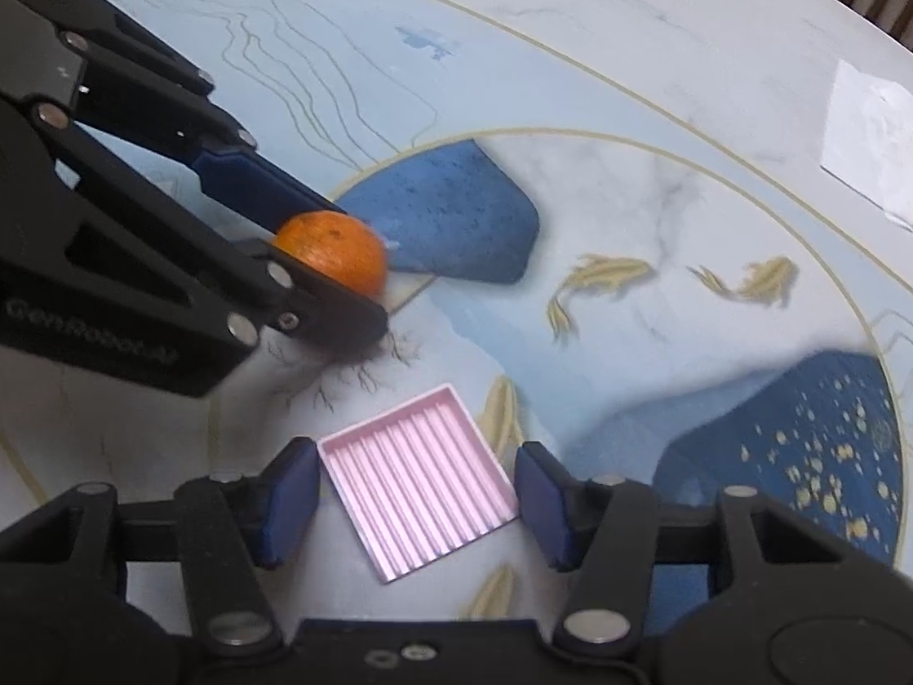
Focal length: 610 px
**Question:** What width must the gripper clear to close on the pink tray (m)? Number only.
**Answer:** 0.042

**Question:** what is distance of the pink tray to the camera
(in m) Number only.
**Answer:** 0.155

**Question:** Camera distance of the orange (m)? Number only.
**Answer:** 0.172

